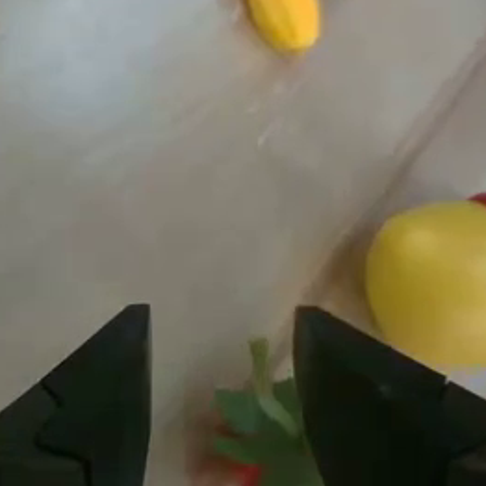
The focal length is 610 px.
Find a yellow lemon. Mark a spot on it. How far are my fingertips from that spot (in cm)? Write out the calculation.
Where the fingertips would meet: at (239, 331), depth ≈ 10.9 cm
Yellow lemon: at (457, 288), depth ≈ 14.6 cm
Ahead = object depth - fingertip depth = 14.6 - 10.9 = 3.7 cm
Right of the fingertips ≈ 5.6 cm
Down from the fingertips ≈ -0.4 cm
Distance = √(ahead² + right² + down²) = √(3.7² + 5.6² + (-0.4)²) = 6.7 cm
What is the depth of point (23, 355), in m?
0.11
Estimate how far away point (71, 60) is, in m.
0.13
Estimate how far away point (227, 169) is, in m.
0.15
